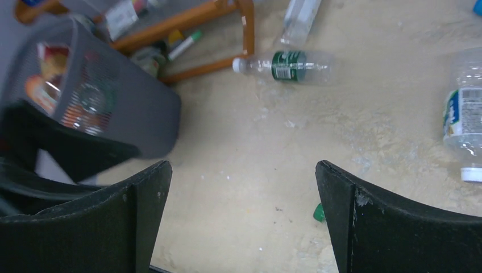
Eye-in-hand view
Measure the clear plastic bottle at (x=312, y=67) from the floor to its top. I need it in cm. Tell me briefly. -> It stands 6.3 cm high.
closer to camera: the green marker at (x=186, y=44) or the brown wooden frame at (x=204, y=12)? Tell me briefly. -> The brown wooden frame is in front.
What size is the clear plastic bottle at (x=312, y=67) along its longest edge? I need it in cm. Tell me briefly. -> I make the clear plastic bottle at (x=312, y=67) about 22.5 cm.
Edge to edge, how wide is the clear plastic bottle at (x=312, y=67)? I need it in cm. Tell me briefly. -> Probably around 5.9 cm.
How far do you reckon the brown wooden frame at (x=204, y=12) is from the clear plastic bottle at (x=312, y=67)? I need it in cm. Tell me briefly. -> Somewhere around 24.8 cm.
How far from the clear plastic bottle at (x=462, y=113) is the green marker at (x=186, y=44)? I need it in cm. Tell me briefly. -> Roughly 63.6 cm.
